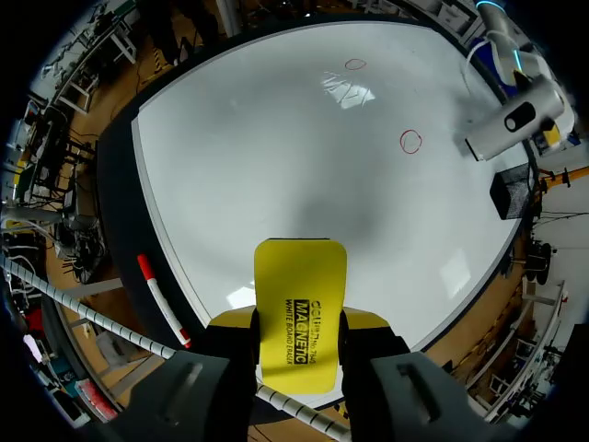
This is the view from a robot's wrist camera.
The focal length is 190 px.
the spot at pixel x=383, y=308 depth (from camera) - 0.206 meters
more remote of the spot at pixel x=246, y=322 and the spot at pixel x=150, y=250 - The spot at pixel x=150, y=250
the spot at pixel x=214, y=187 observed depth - 0.211 meters
